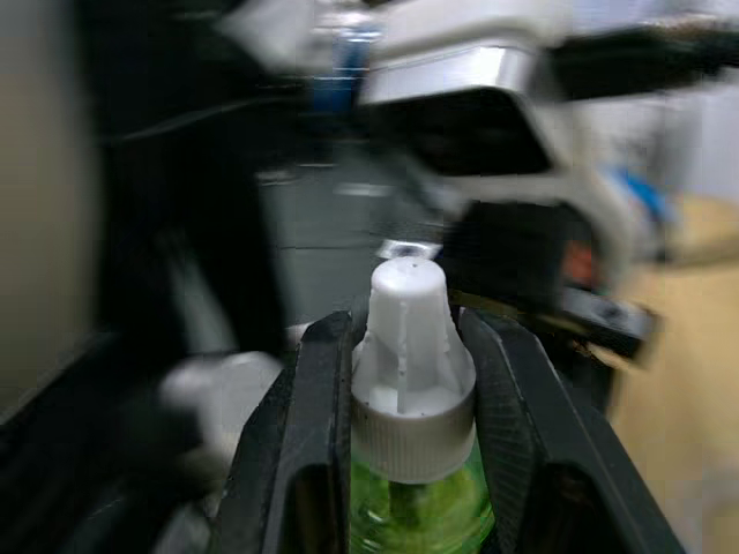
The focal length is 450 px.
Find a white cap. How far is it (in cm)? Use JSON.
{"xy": [413, 369], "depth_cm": 8.1}
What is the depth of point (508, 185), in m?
0.12
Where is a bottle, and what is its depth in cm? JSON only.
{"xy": [419, 491], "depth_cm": 9.1}
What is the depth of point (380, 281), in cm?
8.4
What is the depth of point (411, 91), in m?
0.10
